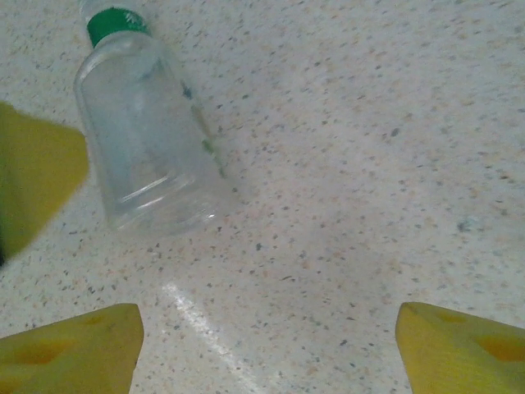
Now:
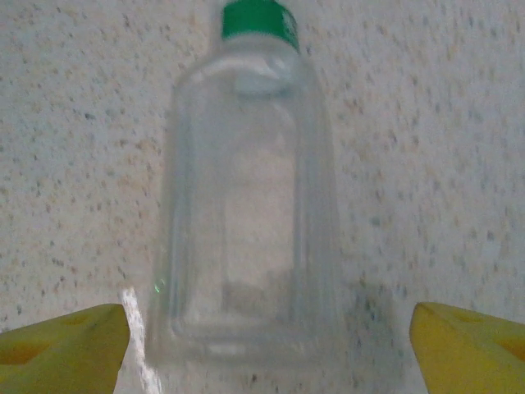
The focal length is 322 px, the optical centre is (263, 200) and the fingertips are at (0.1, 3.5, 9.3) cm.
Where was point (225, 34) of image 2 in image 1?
[94, 40]
